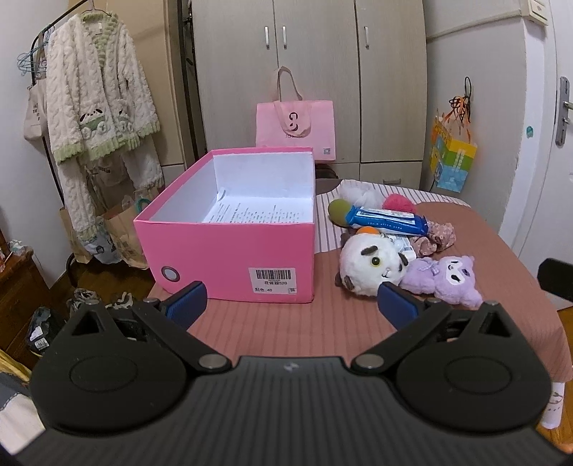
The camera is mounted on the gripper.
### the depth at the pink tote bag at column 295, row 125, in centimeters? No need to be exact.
It's about 102 cm away.

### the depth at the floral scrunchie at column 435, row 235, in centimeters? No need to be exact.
It's about 34 cm away.

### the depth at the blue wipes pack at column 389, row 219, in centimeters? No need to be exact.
It's about 38 cm away.

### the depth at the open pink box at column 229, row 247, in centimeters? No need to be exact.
It's about 27 cm away.

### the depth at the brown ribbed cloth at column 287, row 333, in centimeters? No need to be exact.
It's about 27 cm away.

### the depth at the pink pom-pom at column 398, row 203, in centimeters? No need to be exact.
It's about 44 cm away.

